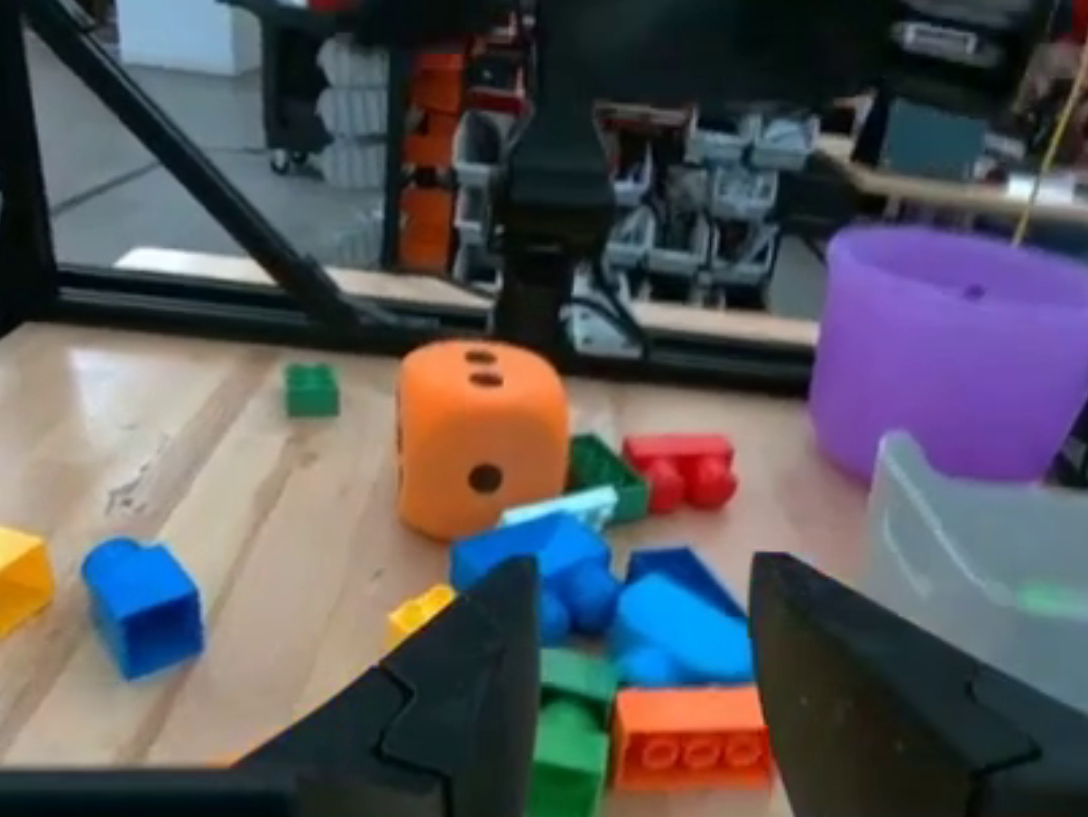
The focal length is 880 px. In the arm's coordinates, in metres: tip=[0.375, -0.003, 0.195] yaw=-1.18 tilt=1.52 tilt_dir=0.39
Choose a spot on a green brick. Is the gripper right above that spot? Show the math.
Green brick: pixel (604, 474)
Spot straight below the gripper: below the picture
Error right in the picture ~ 0.031 m
Error up in the picture ~ 0.337 m
Picture right, in the arm's axes = (cos(yaw), sin(yaw)) = (cos(-1.18), sin(-1.18)) = (0.381, -0.925)
Picture up, in the arm's axes = (-sin(yaw), cos(yaw)) = (0.925, 0.381)
Move = error right * picture right + error up * picture up = 0.031 * (0.381, -0.925) + 0.337 * (0.925, 0.381) = (0.324, 0.100) m
Goal = tip + move = (0.375, -0.003) + (0.324, 0.100) = (0.699, 0.097) m
Distance to move = sqrt(0.324**2 + 0.100**2) = 0.339 m
Lined up (within 0.02 m)? 0.339 >= 0.02, so no
